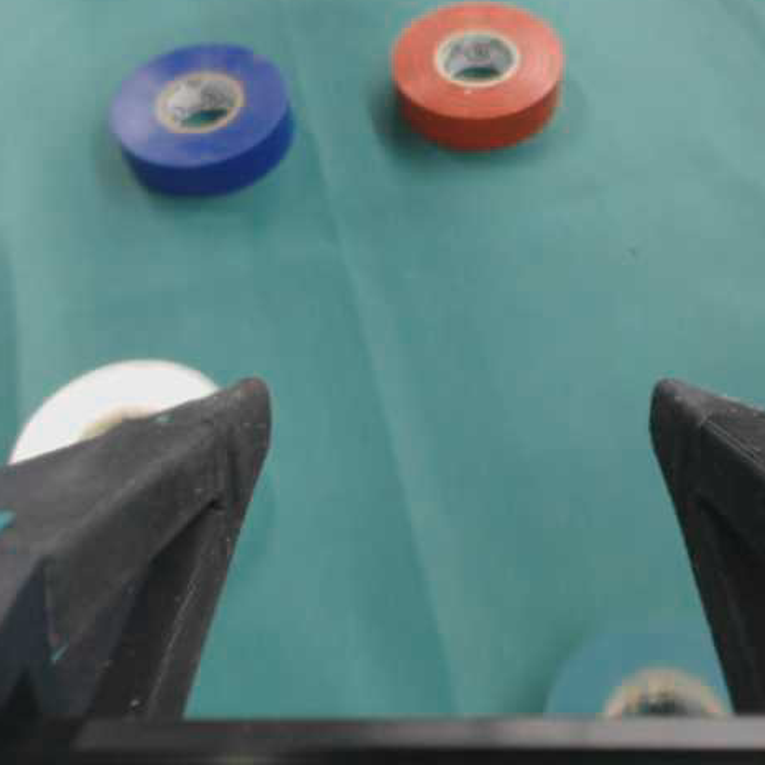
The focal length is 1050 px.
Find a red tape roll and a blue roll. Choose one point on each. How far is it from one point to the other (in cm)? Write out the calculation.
Red tape roll: pixel (476, 66), depth ~ 46.2 cm
Blue roll: pixel (203, 115), depth ~ 45.1 cm
Offset across the image ~ 12.1 cm
Depth offset = 46.2 - 45.1 = 1.1 cm
Straight-line distance = sqrt(offset across the image**2 + depth offset**2) = sqrt(12.1**2 + 1.1**2) = 12.1 cm
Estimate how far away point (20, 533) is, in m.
0.097
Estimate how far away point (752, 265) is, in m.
0.410
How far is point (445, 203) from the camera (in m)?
0.432
